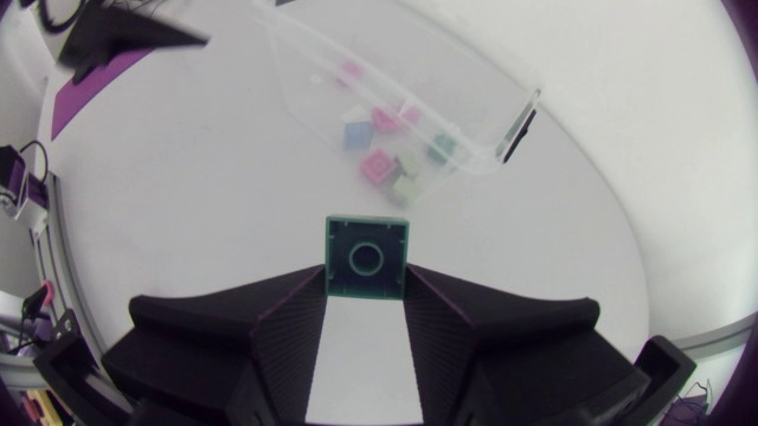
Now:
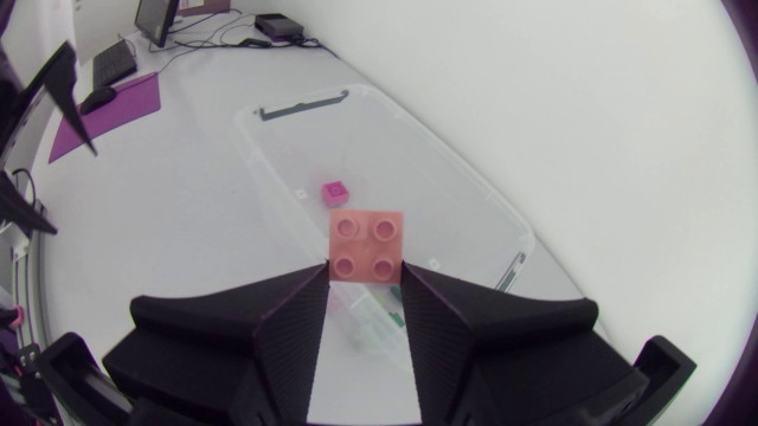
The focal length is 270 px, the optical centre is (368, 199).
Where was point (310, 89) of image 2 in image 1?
out of view
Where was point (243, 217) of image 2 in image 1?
[263, 107]
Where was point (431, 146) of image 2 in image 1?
[438, 9]
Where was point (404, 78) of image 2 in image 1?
out of view
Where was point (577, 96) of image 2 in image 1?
out of view
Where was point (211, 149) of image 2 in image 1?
[218, 61]
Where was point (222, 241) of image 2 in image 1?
[246, 132]
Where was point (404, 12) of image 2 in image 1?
out of view
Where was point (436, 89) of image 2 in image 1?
out of view
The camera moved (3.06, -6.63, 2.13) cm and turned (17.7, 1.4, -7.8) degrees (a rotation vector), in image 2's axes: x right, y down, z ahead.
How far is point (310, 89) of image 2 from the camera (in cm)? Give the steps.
In image 1: out of view, so can't triangulate
Depth by eye ≈ 62.4 cm
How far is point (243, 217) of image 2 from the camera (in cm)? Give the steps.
In image 1: (263, 107)
Lens distortion: too large to triangulate
Depth by eye ≈ 36.0 cm
